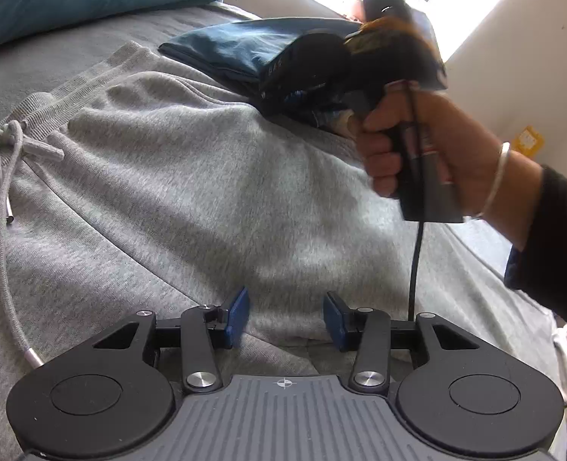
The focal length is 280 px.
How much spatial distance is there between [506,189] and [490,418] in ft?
0.50

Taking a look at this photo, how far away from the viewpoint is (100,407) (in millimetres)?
42

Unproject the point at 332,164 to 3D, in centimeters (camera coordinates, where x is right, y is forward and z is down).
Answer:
(4.6, 25.5, -6.1)

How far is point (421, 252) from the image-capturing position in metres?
0.26

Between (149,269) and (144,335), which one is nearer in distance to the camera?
(144,335)

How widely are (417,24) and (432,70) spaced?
3.1cm

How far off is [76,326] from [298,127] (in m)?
0.26

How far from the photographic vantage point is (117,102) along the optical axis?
0.17 metres

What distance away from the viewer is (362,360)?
0.07m

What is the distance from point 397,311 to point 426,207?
7.4cm

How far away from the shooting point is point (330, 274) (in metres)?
0.17

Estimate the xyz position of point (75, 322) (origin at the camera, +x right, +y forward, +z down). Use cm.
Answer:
(-8.6, 8.9, 3.8)

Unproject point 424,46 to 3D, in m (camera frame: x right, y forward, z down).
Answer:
(0.080, 0.121, -0.105)

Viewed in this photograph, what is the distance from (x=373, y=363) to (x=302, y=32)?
423 mm

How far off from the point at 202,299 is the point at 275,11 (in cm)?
143.8

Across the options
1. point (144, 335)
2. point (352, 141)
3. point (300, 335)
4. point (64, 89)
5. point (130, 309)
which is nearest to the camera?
point (144, 335)

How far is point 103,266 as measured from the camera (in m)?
0.11

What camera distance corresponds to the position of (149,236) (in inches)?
5.18

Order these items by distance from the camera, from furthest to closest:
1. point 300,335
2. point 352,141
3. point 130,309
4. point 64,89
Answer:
point 352,141 → point 64,89 → point 300,335 → point 130,309

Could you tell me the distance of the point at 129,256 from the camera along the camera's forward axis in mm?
119

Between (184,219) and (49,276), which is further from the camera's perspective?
(184,219)

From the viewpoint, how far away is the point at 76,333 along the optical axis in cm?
8.7

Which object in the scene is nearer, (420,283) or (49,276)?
(49,276)
